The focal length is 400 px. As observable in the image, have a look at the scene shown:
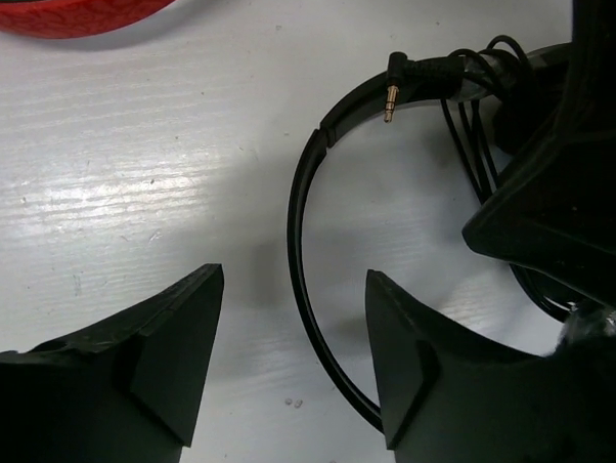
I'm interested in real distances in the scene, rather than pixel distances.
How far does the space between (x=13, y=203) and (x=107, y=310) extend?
0.061 meters

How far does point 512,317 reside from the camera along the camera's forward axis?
0.216 m

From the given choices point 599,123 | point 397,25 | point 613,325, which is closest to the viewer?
point 599,123

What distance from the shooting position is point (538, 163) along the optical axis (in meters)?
0.103

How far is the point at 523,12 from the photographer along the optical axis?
0.202 m

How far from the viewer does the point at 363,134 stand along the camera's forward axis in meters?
0.194

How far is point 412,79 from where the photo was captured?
0.525ft

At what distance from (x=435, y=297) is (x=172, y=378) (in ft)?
0.480

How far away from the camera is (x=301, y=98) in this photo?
18.7 cm

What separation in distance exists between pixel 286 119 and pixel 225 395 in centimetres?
13.5

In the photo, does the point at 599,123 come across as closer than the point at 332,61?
Yes

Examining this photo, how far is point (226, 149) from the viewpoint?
18.3 cm

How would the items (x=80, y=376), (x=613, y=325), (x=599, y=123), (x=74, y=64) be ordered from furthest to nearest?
(x=74, y=64)
(x=613, y=325)
(x=599, y=123)
(x=80, y=376)

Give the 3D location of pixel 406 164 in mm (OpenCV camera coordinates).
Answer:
(49, -33, 199)

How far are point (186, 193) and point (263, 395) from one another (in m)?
0.105

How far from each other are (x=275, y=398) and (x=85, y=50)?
0.592ft

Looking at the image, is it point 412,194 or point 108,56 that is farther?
point 412,194

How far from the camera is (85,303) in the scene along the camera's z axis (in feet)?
0.586

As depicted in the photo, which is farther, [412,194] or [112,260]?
[412,194]

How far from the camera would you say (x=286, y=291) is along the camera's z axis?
0.194 m

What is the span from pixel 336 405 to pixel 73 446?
0.523 feet

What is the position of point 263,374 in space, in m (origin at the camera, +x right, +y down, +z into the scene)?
(-0.022, 0.070, 0.196)

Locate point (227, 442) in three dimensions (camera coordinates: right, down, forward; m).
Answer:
(-0.039, 0.103, 0.196)
